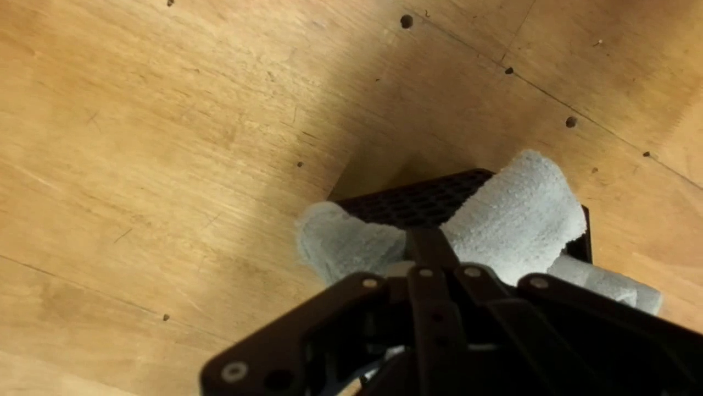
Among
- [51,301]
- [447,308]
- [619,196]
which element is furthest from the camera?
[619,196]

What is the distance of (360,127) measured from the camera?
1.039 feet

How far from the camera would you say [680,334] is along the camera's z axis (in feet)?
0.32

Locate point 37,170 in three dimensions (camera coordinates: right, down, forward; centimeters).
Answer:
(-23.4, -2.2, 29.9)

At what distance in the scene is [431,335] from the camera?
0.09 metres

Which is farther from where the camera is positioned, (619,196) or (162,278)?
(619,196)

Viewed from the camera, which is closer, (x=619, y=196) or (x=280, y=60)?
(x=280, y=60)

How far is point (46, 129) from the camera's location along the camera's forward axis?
0.29 meters

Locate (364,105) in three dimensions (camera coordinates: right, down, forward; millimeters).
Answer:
(9, -74, 313)

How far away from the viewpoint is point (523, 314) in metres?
0.10

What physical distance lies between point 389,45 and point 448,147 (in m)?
0.09

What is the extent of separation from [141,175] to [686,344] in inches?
12.79

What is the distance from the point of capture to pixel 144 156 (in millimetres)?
305

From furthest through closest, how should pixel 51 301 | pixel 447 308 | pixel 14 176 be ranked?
1. pixel 51 301
2. pixel 14 176
3. pixel 447 308

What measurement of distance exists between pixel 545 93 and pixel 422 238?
0.23 m

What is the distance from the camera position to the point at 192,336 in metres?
0.34

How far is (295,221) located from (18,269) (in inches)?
8.51

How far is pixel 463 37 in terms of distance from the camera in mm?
309

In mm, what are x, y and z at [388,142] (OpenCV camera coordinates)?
(28, -46, 322)

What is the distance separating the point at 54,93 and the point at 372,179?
23.9 centimetres

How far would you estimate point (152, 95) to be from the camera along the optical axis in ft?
0.97

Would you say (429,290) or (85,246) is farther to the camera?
(85,246)

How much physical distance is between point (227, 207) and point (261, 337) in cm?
23.9
